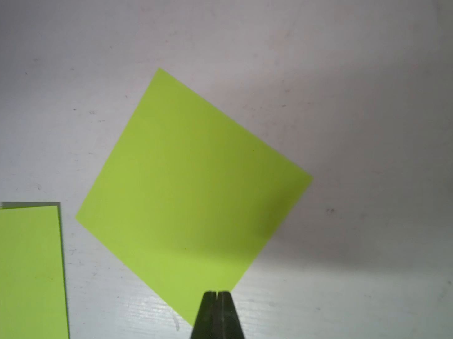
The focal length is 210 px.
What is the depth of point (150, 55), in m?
0.137
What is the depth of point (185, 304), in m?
0.138
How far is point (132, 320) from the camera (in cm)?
14.6
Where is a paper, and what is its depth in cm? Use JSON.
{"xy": [193, 195], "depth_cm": 13.4}
